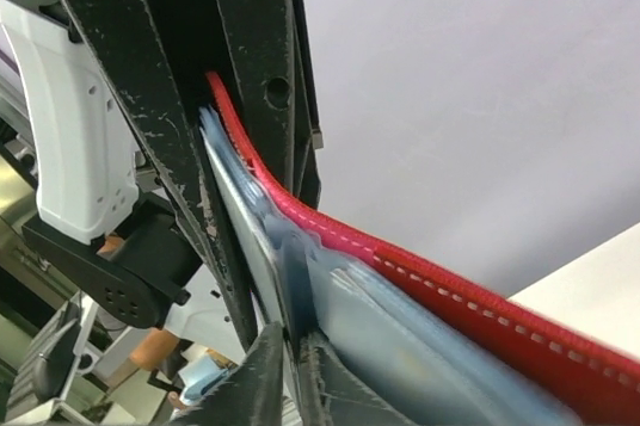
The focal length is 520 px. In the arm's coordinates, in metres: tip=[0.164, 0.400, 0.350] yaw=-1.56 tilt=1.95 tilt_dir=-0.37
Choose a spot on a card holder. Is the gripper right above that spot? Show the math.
Card holder: pixel (614, 389)
Where the gripper would land: below the image
Error right in the image ≈ 0.054 m
Error up in the image ≈ -0.065 m (measured parallel to the ground, though from here the point appears above the landing spot)
Image right, in the arm's axes = (cos(yaw), sin(yaw)) = (cos(-1.56), sin(-1.56)) = (0.011, -1.000)
Image up, in the arm's axes = (-sin(yaw), cos(yaw)) = (1.000, 0.011)
Move = error right × image right + error up × image up = 0.054 × (0.011, -1.000) + (-0.065) × (1.000, 0.011) = (-0.064, -0.055) m
New position = tip + move = (0.164, 0.400) + (-0.064, -0.055) = (0.100, 0.345) m
Distance to move = √((-0.064)² + (-0.055)²) = 0.084 m
Lined up (within 0.02 m)? 0.084 ≥ 0.02, so no
